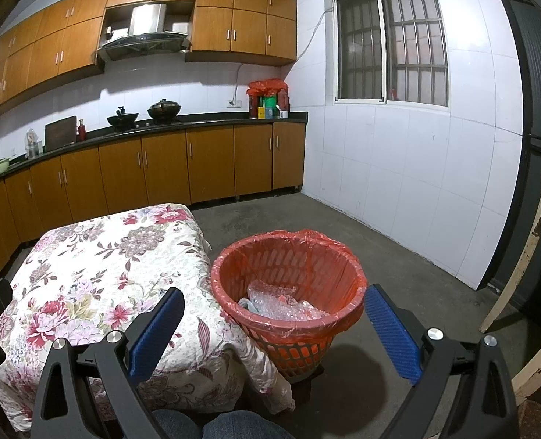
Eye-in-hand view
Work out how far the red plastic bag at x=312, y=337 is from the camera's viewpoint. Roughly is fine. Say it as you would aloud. one foot
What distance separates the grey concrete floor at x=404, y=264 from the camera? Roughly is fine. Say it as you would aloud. four feet
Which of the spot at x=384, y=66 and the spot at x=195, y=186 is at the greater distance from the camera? the spot at x=195, y=186
